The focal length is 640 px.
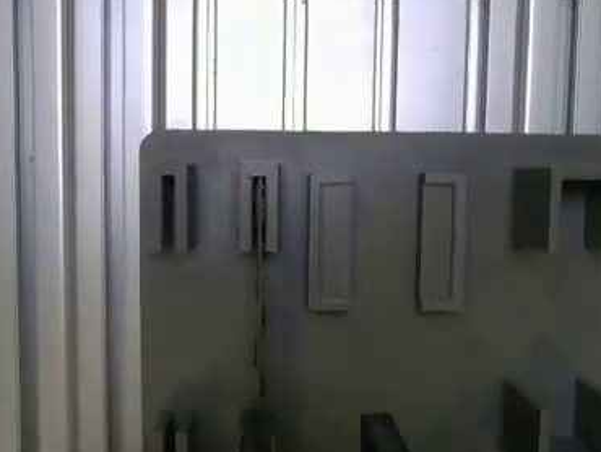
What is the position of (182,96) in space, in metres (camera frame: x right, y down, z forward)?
(-0.052, -0.057, 0.280)

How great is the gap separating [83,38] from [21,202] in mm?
78

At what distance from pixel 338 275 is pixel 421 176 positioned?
55 millimetres

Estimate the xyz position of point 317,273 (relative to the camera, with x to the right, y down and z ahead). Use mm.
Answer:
(7, 20, 270)

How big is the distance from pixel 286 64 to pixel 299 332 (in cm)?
11.8

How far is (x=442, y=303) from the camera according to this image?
10.72 inches

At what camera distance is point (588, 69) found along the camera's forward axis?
0.944ft

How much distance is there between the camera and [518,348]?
11.19 inches

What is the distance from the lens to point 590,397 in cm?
27.5

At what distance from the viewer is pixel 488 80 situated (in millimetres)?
285

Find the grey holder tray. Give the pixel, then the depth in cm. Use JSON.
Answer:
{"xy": [400, 382], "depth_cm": 28.2}

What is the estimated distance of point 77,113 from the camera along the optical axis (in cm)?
27.8

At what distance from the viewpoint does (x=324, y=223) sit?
269 millimetres

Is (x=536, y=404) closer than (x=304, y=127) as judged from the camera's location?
Yes

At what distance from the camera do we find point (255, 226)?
10.22 inches

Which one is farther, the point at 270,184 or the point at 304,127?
the point at 304,127

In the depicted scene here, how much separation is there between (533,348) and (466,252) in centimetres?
5.2
